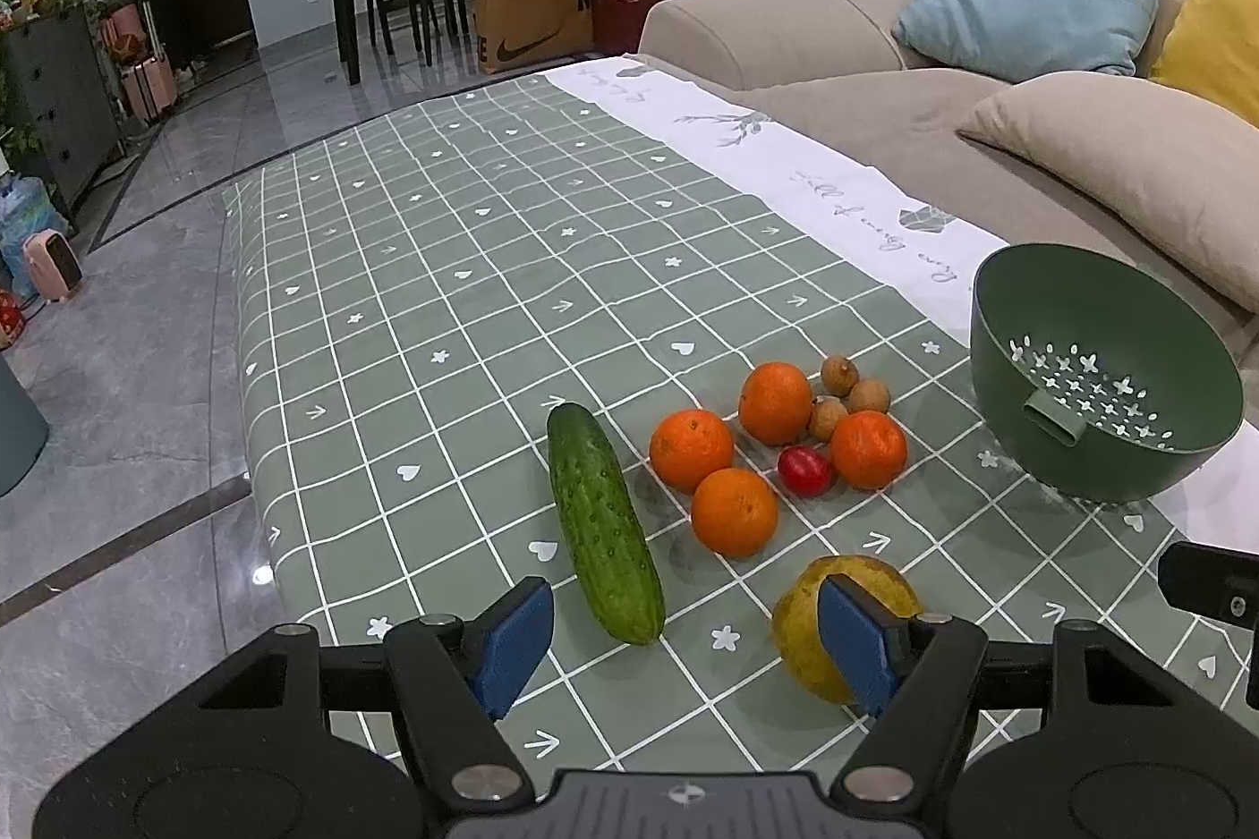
Can I get the width of the cucumber @ (603, 537)?
A. 1.4 in B. 0.8 in
-> A
Depth to the large yellow-green fruit @ (793, 622), please.
A. 5.6 in B. 10.5 in
-> B
Seen from the camera, which is farther off, the cucumber @ (603, 537) or the green colander @ (1106, 387)?
A. the cucumber B. the green colander
-> B
distance camera the small red fruit @ (803, 468)
A. 19.8 in B. 13.9 in C. 9.8 in D. 28.1 in
-> B
